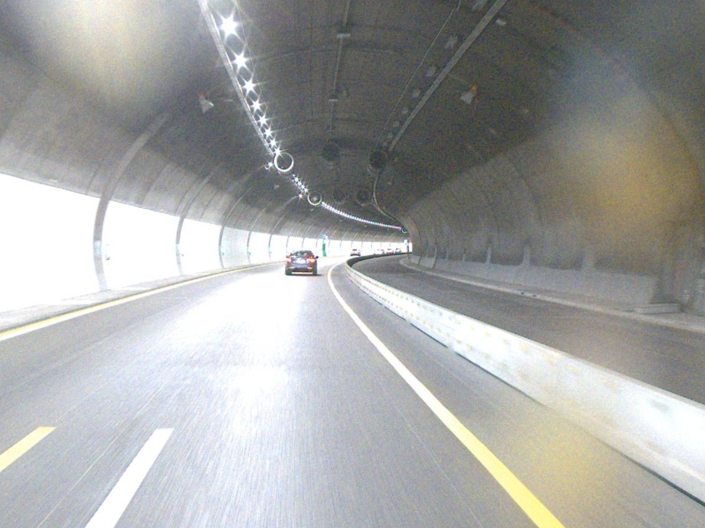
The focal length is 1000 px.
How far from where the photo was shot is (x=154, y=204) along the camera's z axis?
43.8 meters

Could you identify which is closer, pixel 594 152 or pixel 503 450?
pixel 503 450

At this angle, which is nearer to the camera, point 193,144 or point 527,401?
point 527,401

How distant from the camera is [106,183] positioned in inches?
1298

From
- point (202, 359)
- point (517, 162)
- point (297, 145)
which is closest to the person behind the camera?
point (202, 359)

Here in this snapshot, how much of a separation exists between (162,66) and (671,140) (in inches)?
541

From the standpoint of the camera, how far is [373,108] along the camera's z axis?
48.3 m

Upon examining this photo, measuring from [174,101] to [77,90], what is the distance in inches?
372

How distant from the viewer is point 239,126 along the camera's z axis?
46.5 metres

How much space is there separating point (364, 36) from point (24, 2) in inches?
665

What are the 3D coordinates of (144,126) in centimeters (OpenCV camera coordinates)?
(-680, -430, 3241)

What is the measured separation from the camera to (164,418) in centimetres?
889

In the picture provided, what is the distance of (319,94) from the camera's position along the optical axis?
1769 inches

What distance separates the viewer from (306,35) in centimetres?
3216

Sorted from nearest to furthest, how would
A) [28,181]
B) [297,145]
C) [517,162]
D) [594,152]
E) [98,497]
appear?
1. [98,497]
2. [28,181]
3. [594,152]
4. [517,162]
5. [297,145]

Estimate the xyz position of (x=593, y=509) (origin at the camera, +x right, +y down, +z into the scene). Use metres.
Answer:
(1.43, 1.39, 6.05)

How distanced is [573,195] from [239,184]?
1394 inches

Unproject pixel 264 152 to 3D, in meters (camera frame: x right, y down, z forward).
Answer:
(-5.41, -6.51, 61.36)

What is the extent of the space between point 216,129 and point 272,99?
9.07ft

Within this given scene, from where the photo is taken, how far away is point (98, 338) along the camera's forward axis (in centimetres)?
1654

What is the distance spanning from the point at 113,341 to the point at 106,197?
18.6 meters

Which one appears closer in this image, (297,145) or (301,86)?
(301,86)

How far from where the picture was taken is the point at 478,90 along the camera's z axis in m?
35.7
